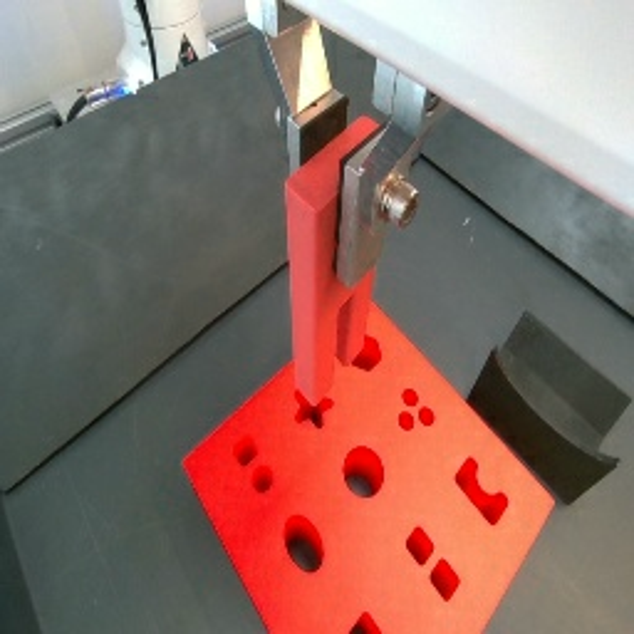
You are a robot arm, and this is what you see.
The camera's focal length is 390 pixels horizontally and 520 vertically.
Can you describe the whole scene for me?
A metal two-fingered gripper holds a red two-pronged piece above a red board with holes of various shapes. A dark block with a curved face lies beside the board on a dark grey surface. Dark grey panels stand behind, and part of a white machine with some cables shows at the top left.
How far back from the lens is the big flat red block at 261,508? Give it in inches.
approximately 12.7 inches
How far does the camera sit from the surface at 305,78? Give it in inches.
approximately 4.9 inches
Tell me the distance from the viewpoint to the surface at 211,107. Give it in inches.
approximately 17.3 inches
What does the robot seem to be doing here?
It seems to be fitting a gripped piece into a matching opening in a board with shaped holes.
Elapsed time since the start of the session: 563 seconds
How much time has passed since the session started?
563 seconds have passed since the session started.
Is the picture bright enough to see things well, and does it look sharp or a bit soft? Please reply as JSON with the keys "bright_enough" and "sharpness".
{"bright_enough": true, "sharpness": "a bit soft"}
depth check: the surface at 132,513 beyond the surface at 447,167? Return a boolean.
false
